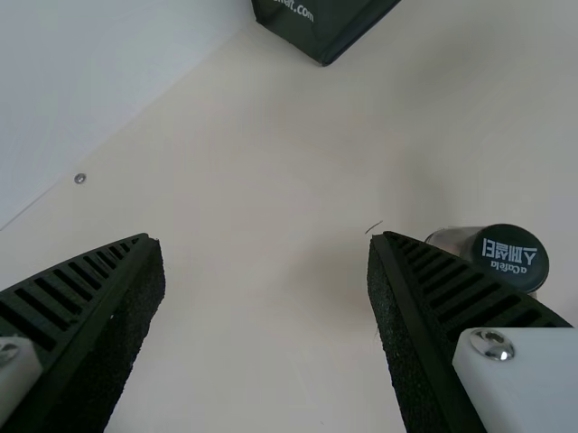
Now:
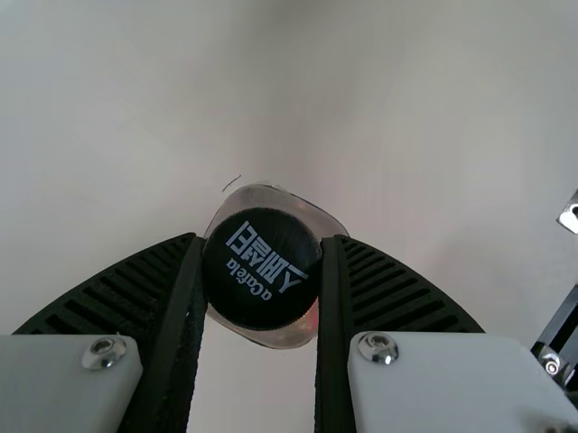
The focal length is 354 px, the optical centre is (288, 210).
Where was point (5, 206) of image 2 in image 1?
[174, 225]
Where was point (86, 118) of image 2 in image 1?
[246, 160]
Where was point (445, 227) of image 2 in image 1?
[575, 285]
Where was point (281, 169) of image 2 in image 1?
[417, 217]
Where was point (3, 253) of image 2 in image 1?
[168, 265]
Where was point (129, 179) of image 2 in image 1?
[281, 214]
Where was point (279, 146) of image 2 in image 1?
[416, 198]
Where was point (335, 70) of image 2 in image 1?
[466, 138]
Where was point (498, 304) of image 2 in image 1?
out of view
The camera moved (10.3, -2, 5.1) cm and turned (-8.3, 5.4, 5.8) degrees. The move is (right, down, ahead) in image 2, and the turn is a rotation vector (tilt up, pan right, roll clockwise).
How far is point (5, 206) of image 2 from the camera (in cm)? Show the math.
Same point in image 1: (174, 225)
Lens distortion: small
With the camera's turn undone = (174, 225) rotated by (8.3, -5.4, -5.8) degrees = (135, 187)
Parallax in x = 135 - 5 = 130 px
Pixels from centre = 135 - 288 = -153 px
Depth = (focal length * move right - pixels from centre * move ahead) / parallax = (354 * 10.3 - (-153) * 5.1) / 130 = (3646.2 - (-780.3)) / 130 = 4426.5 / 130 = 34.0 cm
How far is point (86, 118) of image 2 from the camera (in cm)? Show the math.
Same point in image 1: (246, 160)
Lens distortion: small
With the camera's turn undone = (246, 160) rotated by (8.3, -5.4, -5.8) degrees = (202, 111)
Parallax in x = 202 - 86 = 116 px
Pixels from centre = 202 - 288 = -86 px
Depth = (focal length * move right - pixels from centre * move ahead) / parallax = (354 * 10.3 - (-86) * 5.1) / 116 = (3646.2 - (-438.6)) / 116 = 4084.8 / 116 = 35.2 cm
